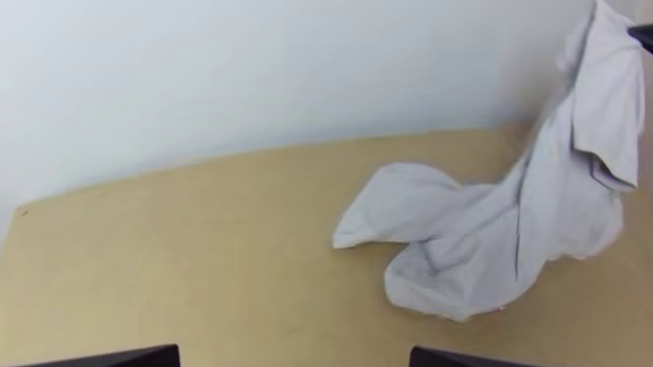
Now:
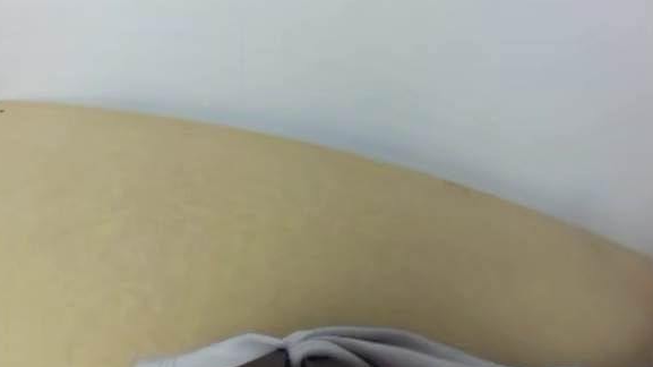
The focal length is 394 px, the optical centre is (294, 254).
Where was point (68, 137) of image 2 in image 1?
[86, 213]
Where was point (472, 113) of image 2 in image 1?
[355, 86]
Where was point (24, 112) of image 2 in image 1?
[45, 208]
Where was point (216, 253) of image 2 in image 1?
[208, 247]
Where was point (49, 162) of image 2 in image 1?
[82, 233]
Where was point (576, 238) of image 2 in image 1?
[483, 142]
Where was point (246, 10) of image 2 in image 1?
[169, 87]
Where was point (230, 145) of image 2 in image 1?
[193, 178]
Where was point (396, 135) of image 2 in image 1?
[305, 124]
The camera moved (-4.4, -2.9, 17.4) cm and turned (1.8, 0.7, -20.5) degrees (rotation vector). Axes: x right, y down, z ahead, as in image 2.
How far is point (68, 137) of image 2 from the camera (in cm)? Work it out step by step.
Match in image 1: (86, 213)
Lens distortion: too large to triangulate
Depth ≈ 32.5 cm
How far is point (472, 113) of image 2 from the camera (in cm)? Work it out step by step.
Match in image 1: (355, 86)
Lens distortion: too large to triangulate
Depth ≈ 43.3 cm
